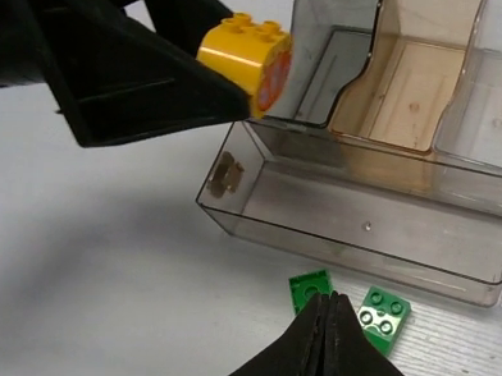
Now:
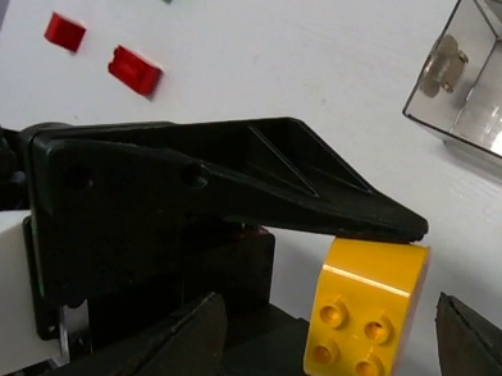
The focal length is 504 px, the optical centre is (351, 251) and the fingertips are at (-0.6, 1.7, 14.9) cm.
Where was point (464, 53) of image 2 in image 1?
[240, 164]
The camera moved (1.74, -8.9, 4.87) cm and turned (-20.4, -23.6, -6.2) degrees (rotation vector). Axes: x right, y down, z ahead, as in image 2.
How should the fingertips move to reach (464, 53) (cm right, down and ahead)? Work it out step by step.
In image 1: (240, 164)
Lens distortion: small
Corrected for the turn = (240, 164) rotated by (20.4, 23.6, 6.2) degrees = (474, -46)
Disparity in y = -46 - 53 = -99 px
Pixels from centre = -46 - 251 = -297 px
Depth = (focal length * move down - pixels from centre * move ahead) / disparity = (504 * (-8.9) - (-297) * 4.87) / (-99) = (-4485.6 - (-1446.39)) / (-99) = -3039.21 / (-99) = 30.7 cm
Right of the camera = (x - centre x) * depth / focal length = (464 - 351) * 30.7 / 504 = 6.9 cm
Down from the camera = (y - centre y) * depth / focal length = (53 - 251) * 30.7 / 504 = -12.1 cm
Offset = (right, down, depth) - fingertips = (6.9, -12.1, 30.7) - (-0.6, 1.7, 14.9) = (7.5, -13.8, 15.8) cm
Between the fingers? no
